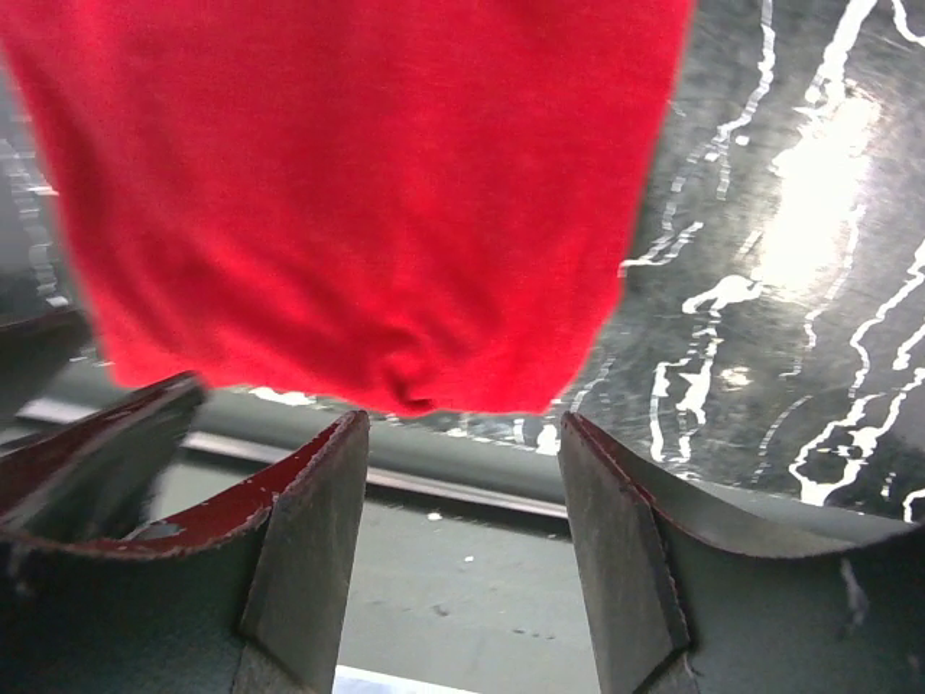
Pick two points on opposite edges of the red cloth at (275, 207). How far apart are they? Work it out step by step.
True size ≈ 17.1 cm
Endpoints: (61, 207), (635, 207)
Apparent size = 635 − 61 = 574 px
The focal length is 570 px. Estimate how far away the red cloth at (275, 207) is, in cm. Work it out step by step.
Depth = focal length × true size ÷ apparent size = 570 × 17.1 ÷ 574 = 17.0 cm
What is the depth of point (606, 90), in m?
0.141
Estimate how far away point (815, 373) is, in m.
0.192
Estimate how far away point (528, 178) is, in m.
0.151
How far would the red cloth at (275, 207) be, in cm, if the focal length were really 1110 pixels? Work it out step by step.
Depth = focal length × true size ÷ apparent size = 1110 × 17.1 ÷ 574 = 33.1 cm
